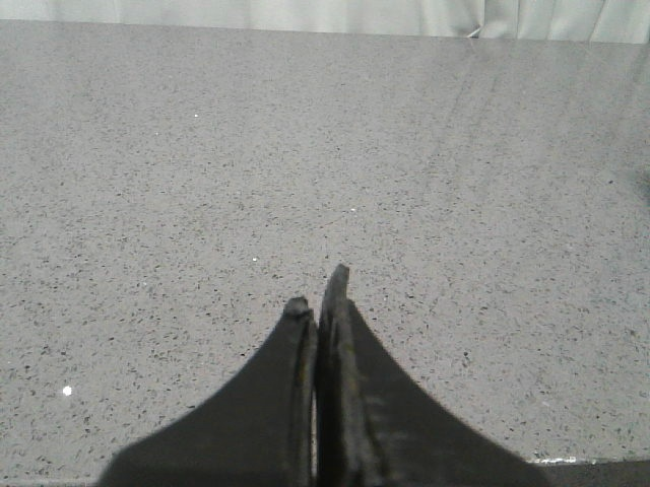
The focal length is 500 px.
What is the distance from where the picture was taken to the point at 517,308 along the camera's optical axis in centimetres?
32.4

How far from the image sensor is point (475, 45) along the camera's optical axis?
73.7cm

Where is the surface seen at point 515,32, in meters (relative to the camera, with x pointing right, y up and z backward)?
(0.289, 0.287, -0.764)

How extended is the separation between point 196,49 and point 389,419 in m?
0.67

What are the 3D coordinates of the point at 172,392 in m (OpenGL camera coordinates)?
(-0.081, -0.090, -0.264)

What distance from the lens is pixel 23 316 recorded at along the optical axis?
11.71 inches

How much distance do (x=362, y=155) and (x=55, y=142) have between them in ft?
0.91

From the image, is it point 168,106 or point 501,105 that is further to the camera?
point 501,105

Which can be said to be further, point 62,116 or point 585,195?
point 62,116

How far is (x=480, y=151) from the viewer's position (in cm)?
48.8

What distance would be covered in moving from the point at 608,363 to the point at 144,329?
0.27 m

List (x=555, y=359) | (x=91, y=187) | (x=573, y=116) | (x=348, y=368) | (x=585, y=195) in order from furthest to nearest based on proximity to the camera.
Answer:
(x=573, y=116)
(x=585, y=195)
(x=91, y=187)
(x=555, y=359)
(x=348, y=368)

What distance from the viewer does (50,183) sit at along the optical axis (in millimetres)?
404

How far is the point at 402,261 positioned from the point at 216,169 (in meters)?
0.18

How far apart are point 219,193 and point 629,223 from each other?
0.33 meters

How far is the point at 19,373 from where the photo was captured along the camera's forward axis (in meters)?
0.27

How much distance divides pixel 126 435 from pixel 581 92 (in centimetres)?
61.5

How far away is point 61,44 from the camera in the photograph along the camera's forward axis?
64.4cm

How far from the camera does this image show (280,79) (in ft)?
1.96

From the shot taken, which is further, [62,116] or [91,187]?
[62,116]

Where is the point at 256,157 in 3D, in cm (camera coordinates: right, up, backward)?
(-6.3, 5.8, -45.3)

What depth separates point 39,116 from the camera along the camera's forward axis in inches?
19.33

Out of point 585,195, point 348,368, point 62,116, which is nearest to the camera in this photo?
point 348,368
